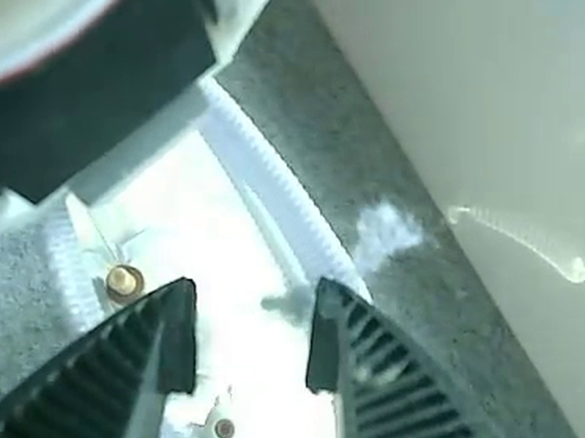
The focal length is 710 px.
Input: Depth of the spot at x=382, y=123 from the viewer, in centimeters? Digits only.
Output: 54.7
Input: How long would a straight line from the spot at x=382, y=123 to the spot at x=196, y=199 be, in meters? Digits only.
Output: 0.218
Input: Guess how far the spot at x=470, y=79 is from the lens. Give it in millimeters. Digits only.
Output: 506
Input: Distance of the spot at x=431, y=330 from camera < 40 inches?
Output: yes
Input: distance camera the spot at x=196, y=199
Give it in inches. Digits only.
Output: 14.9
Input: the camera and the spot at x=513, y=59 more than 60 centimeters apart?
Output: no
